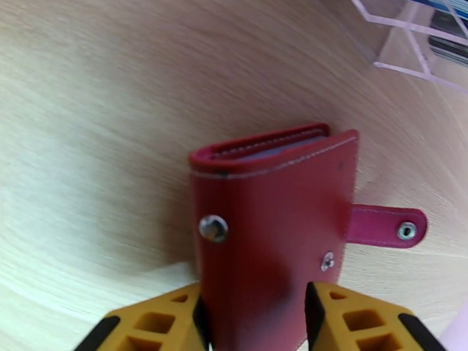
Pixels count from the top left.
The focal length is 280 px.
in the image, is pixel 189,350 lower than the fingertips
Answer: yes
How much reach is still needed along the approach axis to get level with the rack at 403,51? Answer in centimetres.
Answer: 7.8 cm
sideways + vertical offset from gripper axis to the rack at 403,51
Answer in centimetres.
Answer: 7.6 cm to the right / 7.8 cm up
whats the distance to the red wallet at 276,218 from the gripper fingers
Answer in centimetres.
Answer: 3.9 cm
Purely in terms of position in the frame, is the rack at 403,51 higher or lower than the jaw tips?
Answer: higher
